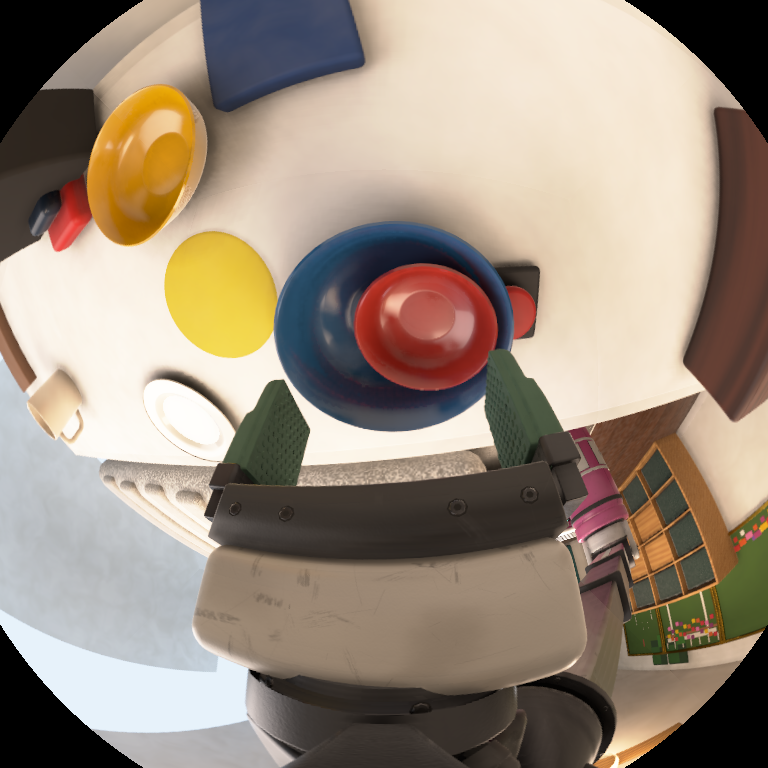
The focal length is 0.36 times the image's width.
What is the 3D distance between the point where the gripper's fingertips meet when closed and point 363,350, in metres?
0.063

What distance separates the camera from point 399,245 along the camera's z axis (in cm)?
15.7

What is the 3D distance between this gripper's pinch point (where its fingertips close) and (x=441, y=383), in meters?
0.074

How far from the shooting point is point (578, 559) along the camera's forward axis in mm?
3255

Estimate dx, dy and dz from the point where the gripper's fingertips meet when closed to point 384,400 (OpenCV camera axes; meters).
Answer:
(-0.002, 0.008, 0.091)

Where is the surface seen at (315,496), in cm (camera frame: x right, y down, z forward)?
(-1.8, 2.9, 6.6)

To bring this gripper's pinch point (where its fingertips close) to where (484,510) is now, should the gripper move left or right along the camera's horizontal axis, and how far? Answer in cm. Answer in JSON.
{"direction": "right", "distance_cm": 2.1}

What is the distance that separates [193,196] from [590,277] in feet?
1.075

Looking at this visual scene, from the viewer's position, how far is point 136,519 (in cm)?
251.2

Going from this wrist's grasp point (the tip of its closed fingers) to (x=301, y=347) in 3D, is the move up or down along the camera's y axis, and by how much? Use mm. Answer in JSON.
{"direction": "up", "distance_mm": 31}

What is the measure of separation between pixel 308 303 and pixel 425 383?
101mm

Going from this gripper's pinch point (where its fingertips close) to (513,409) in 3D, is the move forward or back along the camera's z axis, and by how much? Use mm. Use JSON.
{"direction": "back", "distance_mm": 43}

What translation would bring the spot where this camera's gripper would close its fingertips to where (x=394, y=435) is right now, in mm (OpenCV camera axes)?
(9, 51, 166)

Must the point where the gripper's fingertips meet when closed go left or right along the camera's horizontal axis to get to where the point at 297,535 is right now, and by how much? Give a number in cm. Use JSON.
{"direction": "left", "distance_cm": 2.3}

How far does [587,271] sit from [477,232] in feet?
0.351

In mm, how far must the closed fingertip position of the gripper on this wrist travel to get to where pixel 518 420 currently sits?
65

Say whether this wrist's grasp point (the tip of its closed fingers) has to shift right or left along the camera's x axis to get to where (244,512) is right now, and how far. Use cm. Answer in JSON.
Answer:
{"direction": "left", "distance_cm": 4.1}

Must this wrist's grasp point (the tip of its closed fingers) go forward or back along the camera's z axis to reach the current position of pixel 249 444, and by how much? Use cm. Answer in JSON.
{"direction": "back", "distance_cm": 3.6}

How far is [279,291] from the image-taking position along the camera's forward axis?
0.634 feet

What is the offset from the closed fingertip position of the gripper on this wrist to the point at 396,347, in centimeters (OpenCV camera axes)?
(0.7, -3.3, 7.3)
